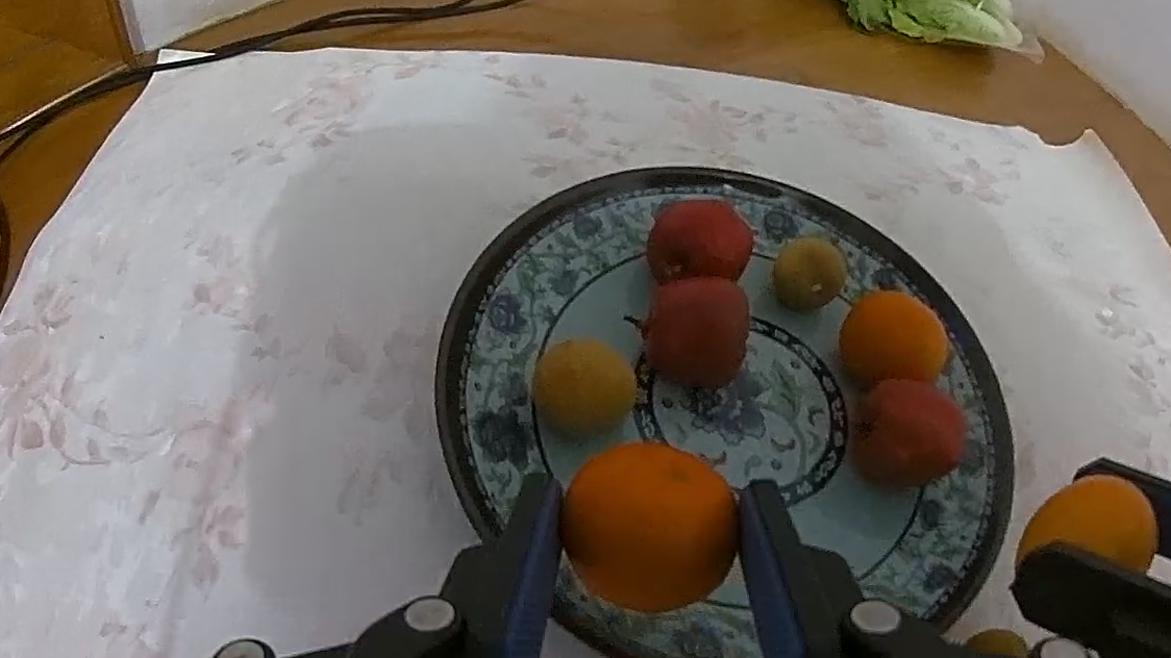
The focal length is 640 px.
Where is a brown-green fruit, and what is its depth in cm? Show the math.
Position in the image: (580, 382)
Edges: (534, 399), (634, 374)
Apparent size = sqrt((634 - 534)^2 + (399 - 374)^2) = 103 px
True size ≈ 2.7 cm
Depth = focal length * true size / apparent size = 640 * 2.7 / 103 = 16.8 cm
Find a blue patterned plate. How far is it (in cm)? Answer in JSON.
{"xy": [564, 274], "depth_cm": 20.2}
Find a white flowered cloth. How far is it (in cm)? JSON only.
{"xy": [193, 453], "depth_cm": 14.8}
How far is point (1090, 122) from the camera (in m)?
0.427
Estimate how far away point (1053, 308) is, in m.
0.252
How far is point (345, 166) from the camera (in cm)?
22.8
